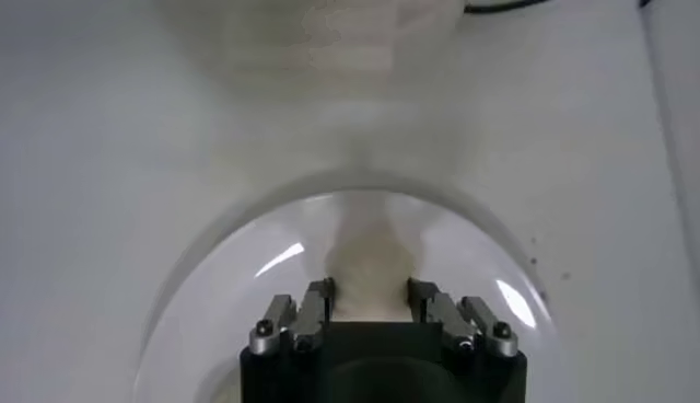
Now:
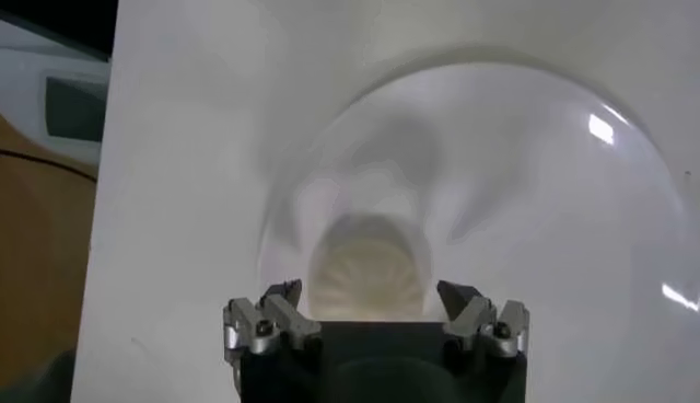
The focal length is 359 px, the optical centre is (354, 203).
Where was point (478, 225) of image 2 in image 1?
hidden
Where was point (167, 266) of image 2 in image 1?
out of view
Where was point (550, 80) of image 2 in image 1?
[373, 202]
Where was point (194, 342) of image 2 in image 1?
out of view
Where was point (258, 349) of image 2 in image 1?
on the gripper
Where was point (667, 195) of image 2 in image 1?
[491, 276]
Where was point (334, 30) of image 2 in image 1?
[185, 190]
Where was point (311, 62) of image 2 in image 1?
[168, 222]
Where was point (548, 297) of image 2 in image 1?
hidden
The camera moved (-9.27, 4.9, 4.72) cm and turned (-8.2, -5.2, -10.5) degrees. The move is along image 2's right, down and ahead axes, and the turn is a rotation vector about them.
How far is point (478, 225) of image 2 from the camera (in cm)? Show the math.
Match in image 1: hidden, so can't triangulate
Depth ≈ 26.2 cm
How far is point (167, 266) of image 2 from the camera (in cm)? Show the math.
Match in image 1: out of view, so can't triangulate
Depth ≈ 26.0 cm
